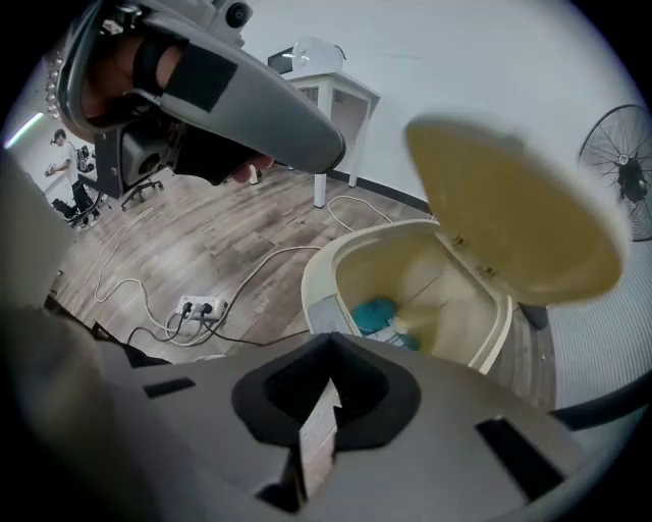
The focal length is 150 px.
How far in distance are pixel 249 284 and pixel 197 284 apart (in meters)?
0.27

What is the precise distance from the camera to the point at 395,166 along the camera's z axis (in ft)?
3.57

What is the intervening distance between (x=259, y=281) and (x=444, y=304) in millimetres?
643

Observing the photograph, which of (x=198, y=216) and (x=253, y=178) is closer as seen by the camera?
(x=198, y=216)

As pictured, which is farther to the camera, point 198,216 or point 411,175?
point 411,175

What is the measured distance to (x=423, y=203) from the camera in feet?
3.71

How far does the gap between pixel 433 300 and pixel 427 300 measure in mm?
16

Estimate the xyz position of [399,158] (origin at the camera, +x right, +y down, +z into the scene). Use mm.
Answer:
(561, -791, 1030)

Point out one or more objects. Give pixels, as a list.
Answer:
- cream plastic trash bin [337,266]

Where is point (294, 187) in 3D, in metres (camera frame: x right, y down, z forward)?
(-0.300, -0.639, 1.287)

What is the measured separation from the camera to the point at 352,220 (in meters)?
0.98

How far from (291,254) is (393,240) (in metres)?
0.57

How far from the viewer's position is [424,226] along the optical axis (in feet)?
0.77

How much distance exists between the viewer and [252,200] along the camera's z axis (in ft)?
3.62

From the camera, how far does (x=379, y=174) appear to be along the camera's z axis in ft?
3.96

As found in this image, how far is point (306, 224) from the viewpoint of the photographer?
0.91 metres

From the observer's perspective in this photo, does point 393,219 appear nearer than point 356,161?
Yes

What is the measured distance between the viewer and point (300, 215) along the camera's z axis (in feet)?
3.20
